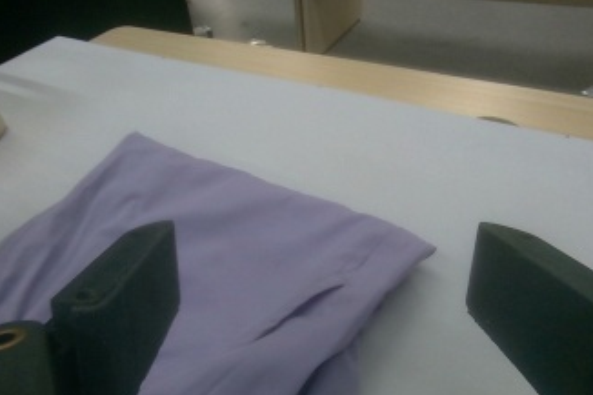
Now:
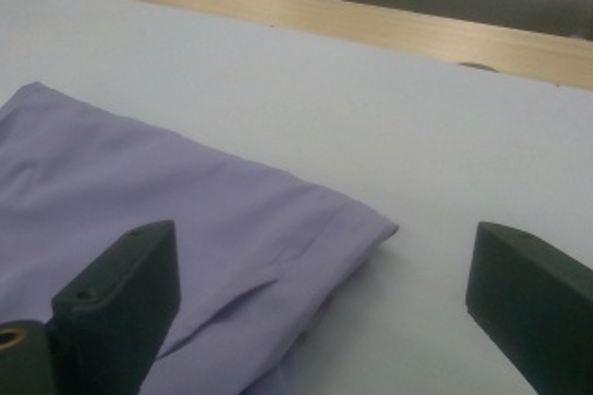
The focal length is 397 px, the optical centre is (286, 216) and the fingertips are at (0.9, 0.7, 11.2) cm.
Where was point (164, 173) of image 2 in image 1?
[241, 204]
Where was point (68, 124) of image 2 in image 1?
[162, 165]
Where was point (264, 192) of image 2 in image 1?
[323, 219]
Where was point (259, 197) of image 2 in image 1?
[320, 224]
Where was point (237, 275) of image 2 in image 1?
[309, 281]
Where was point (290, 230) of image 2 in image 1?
[348, 248]
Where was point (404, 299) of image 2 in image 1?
[442, 308]
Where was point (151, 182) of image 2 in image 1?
[231, 211]
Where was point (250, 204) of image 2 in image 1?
[312, 229]
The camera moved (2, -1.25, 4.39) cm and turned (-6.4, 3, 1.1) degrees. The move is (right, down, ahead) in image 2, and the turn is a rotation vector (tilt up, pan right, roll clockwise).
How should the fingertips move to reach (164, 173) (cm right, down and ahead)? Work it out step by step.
Same point in image 1: (241, 204)
Lens distortion: small
Corrected for the turn = (241, 204) rotated by (6.4, -3, -1.1) degrees = (219, 160)
Parallax in x = 219 - 164 = 55 px
Pixels from centre = 219 - 286 = -67 px
Depth = (focal length · move right - pixels from centre · move ahead) / parallax = (397 · 2 - (-67) · 4.39) / 55 = (794 - (-294.13)) / 55 = 1088.13 / 55 = 19.8 cm
Right of the camera = (x - centre x) · depth / focal length = (164 - 286) · 19.8 / 397 = -6.1 cm
Down from the camera = (y - centre y) · depth / focal length = (173 - 216) · 19.8 / 397 = -2.1 cm
Offset = (right, down, depth) - fingertips = (-6.1, -2.1, 19.8) - (0.9, 0.7, 11.2) = (-7.0, -2.8, 8.6) cm
Is that point where the fingertips would close? no
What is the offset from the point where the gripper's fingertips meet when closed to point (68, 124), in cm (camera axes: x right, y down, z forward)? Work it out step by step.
Same point in image 1: (162, 165)
Lens distortion: small
Corrected for the turn = (162, 165) rotated by (6.4, -3, -1.1) degrees = (134, 120)
Parallax in x = 134 - 68 = 66 px
Pixels from centre = 134 - 286 = -152 px
Depth = (focal length · move right - pixels from centre · move ahead) / parallax = (397 · 2 - (-152) · 4.39) / 66 = (794 - (-667.28)) / 66 = 1461.28 / 66 = 22.1 cm
Right of the camera ≈ -12.3 cm
Down from the camera ≈ -5.2 cm
Offset = (right, down, depth) - fingertips = (-12.3, -5.2, 22.1) - (0.9, 0.7, 11.2) = (-13.2, -5.9, 10.9) cm
Is that point where the fingertips would close? no
